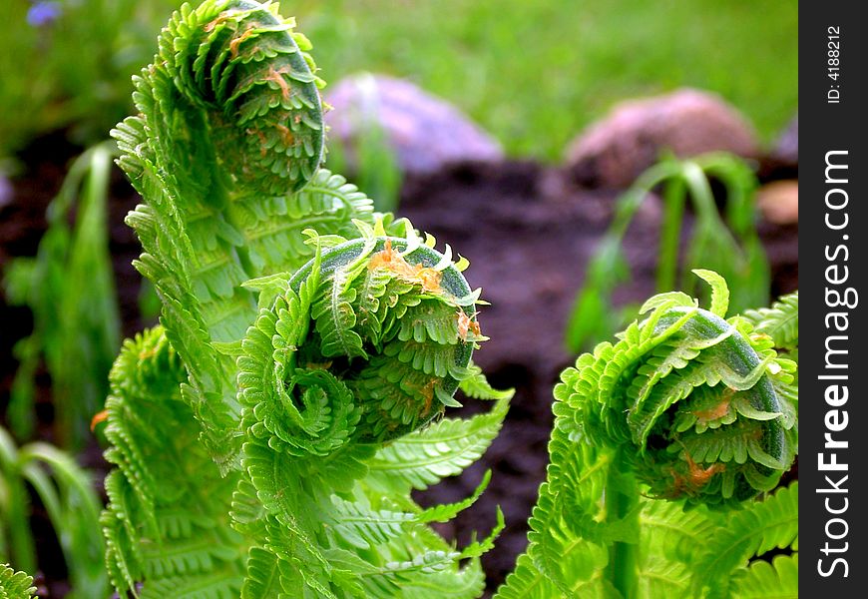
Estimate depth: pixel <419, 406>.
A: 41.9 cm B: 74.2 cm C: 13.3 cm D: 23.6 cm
A
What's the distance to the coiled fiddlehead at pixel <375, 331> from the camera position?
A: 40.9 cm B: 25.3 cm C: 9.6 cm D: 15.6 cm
A
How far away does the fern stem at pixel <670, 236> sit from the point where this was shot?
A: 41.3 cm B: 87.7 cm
B
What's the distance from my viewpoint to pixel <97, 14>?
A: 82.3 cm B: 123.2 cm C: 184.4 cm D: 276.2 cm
B
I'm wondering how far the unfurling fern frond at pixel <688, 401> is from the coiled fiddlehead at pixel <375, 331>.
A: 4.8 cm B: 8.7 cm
B
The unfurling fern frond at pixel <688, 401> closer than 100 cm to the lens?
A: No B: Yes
B
